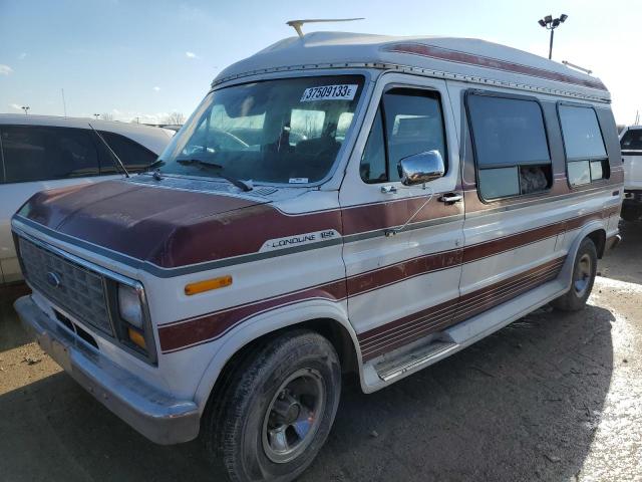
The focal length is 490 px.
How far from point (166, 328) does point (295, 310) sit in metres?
0.65

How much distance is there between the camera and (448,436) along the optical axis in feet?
10.7

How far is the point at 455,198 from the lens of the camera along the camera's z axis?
3.44 meters

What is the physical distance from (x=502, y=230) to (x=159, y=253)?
2820mm

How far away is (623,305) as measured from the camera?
5.87m

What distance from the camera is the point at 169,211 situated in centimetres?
243

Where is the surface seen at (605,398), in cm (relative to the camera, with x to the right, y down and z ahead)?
(220, 121, 380)

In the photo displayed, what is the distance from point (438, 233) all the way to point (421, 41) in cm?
132

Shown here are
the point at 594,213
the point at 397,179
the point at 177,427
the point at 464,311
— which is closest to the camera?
the point at 177,427

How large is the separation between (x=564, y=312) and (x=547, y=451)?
284cm

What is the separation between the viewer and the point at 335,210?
8.82 ft

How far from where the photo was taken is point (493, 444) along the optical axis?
3.19 meters

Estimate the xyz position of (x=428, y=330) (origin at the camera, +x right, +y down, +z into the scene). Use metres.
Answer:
(0.77, 0.64, 3.52)

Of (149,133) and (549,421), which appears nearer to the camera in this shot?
(549,421)

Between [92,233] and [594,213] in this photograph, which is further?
[594,213]

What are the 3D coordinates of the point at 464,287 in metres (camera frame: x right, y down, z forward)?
(1.08, 0.35, 3.70)

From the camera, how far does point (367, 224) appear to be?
2844 mm

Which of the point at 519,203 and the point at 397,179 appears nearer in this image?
the point at 397,179

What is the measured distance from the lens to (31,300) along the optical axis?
131 inches

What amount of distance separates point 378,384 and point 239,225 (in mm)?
1401

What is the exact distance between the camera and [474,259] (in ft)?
12.1

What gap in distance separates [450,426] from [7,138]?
490 cm

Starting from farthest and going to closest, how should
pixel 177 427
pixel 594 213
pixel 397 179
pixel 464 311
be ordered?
pixel 594 213
pixel 464 311
pixel 397 179
pixel 177 427
